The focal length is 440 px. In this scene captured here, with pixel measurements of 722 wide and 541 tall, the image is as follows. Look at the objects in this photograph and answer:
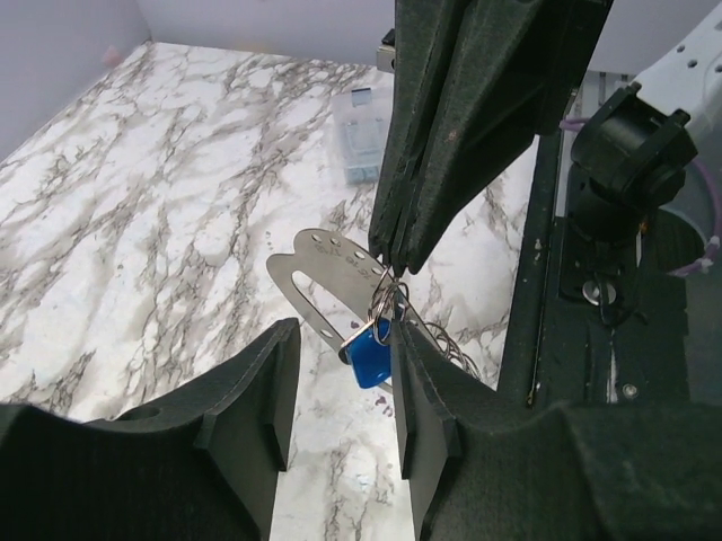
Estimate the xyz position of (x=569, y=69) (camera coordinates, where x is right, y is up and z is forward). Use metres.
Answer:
(0.068, 0.069, 0.146)

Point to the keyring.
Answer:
(386, 295)

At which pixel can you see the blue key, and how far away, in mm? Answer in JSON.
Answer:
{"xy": [368, 344], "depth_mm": 163}

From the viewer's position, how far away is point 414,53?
4.79 inches

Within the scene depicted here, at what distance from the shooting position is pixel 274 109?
64.7 centimetres

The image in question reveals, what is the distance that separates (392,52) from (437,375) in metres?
0.140

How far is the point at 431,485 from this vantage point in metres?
0.070

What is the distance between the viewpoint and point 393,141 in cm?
12.7

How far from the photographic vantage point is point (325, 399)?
0.387 m

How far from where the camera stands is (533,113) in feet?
0.517

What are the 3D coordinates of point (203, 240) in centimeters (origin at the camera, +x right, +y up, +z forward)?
(-18.4, 4.0, 50.4)

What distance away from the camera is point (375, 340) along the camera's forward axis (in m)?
0.163

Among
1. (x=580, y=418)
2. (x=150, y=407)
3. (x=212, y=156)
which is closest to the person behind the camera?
(x=580, y=418)

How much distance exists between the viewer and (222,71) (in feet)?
2.366

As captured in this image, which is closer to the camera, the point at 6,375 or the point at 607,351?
the point at 607,351

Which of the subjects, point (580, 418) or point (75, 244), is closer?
point (580, 418)

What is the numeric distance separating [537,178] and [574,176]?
0.042 meters

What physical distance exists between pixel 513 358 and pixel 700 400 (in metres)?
0.151

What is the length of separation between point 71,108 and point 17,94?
6.9 cm
